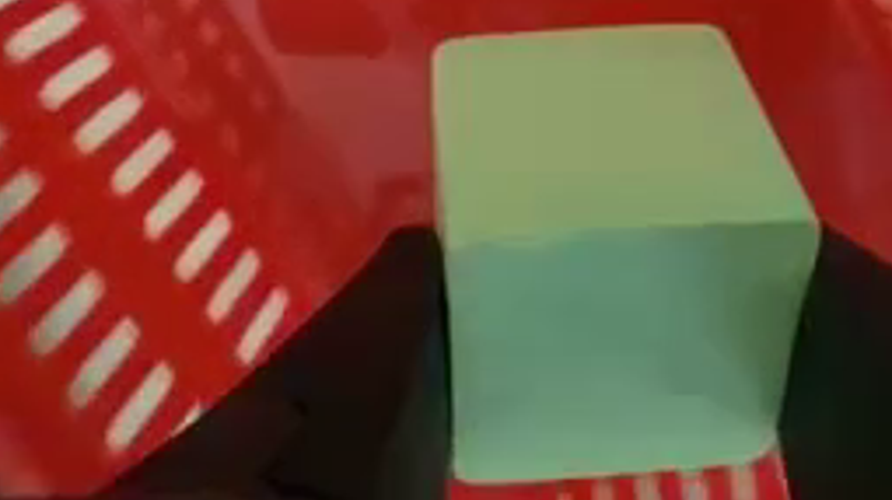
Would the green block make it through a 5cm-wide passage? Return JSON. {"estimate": true}
